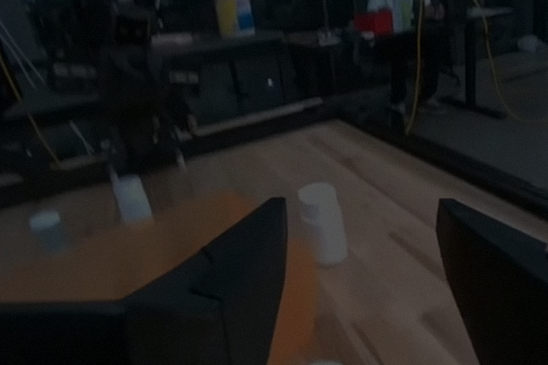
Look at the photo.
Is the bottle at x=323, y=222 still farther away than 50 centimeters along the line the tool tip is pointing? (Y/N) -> N.
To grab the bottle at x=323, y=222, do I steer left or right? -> Left.
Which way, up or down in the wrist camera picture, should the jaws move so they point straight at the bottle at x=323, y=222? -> Down.
